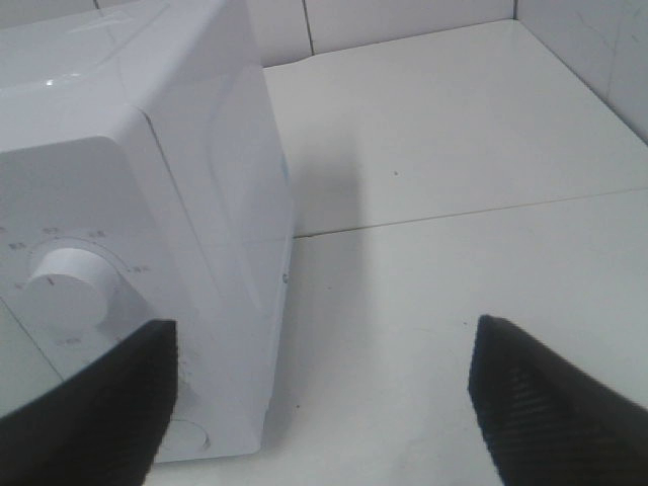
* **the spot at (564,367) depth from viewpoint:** 94 mm.
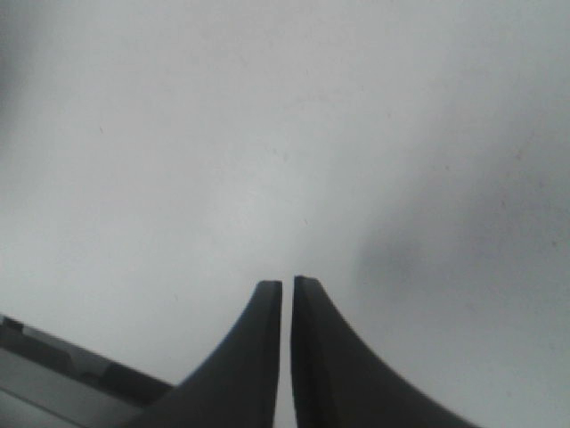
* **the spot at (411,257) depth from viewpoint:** 204 mm.
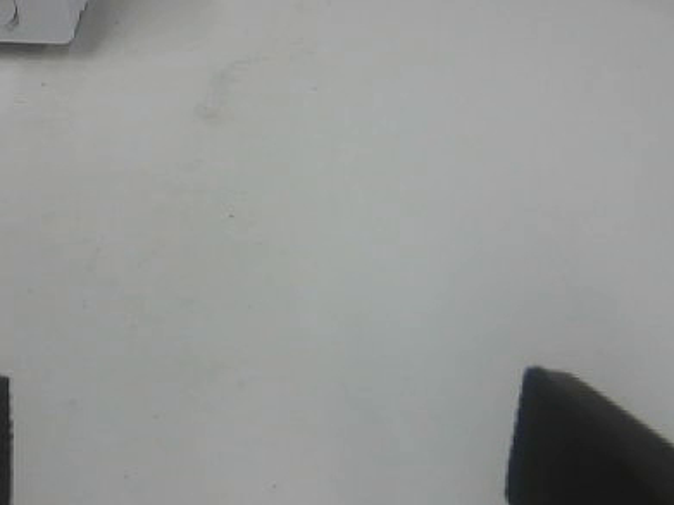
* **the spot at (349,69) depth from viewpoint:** 522 mm.
